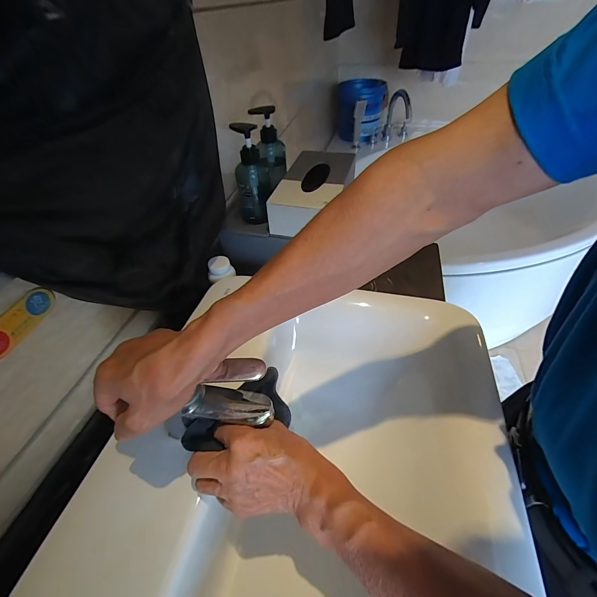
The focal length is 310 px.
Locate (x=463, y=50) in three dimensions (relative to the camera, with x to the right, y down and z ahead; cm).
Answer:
(61.7, -93.1, 114.7)

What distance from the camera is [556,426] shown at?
236 millimetres

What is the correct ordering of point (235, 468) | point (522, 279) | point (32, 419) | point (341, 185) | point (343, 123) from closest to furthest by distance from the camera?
point (235, 468) → point (32, 419) → point (341, 185) → point (522, 279) → point (343, 123)

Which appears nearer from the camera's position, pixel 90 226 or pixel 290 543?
pixel 90 226

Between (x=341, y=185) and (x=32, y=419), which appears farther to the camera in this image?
(x=341, y=185)

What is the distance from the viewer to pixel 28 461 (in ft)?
1.01

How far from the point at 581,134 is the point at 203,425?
0.37 meters

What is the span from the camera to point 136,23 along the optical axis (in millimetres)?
278

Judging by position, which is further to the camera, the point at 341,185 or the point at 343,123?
the point at 343,123

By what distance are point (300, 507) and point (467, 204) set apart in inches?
10.94

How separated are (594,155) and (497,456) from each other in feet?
0.98

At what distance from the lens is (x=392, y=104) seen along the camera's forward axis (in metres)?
1.65

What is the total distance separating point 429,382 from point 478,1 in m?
1.40

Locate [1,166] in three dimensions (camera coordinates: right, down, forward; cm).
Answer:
(-19.8, -8.8, 20.3)

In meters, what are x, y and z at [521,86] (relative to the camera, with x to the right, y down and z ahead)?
(0.132, -0.125, 0.180)

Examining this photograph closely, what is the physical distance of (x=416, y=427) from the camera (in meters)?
0.41

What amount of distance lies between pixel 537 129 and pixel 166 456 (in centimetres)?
41.8

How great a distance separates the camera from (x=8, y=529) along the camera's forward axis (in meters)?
0.29

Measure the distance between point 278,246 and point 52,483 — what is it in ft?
1.49

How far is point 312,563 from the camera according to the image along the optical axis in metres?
0.36

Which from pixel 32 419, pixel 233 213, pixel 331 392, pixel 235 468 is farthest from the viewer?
pixel 233 213

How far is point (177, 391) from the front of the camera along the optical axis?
0.24 meters

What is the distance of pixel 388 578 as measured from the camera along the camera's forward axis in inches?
8.34
